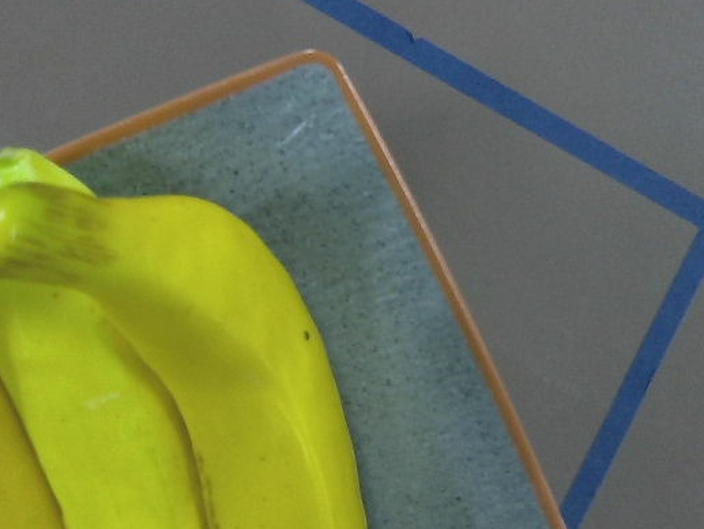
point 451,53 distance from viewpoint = 228 millimeters
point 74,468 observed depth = 156 millimeters
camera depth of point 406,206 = 166 millimeters
